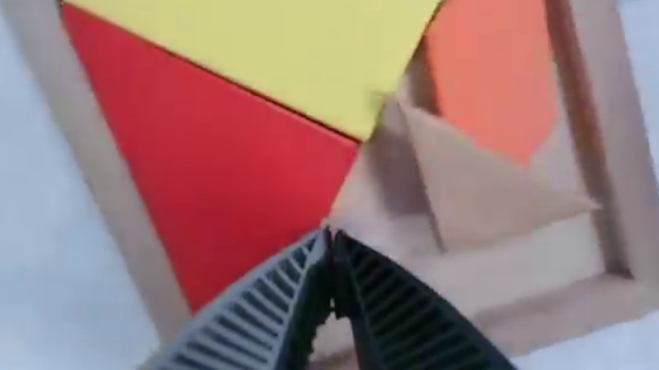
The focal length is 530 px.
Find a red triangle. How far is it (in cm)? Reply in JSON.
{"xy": [212, 165], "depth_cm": 11.4}
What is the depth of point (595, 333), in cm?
13.6
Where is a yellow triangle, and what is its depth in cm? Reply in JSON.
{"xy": [294, 1], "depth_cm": 10.6}
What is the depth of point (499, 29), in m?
0.11
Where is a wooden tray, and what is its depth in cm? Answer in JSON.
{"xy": [609, 105], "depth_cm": 11.6}
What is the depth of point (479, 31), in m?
0.11
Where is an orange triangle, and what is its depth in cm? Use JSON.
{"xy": [492, 47], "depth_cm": 11.1}
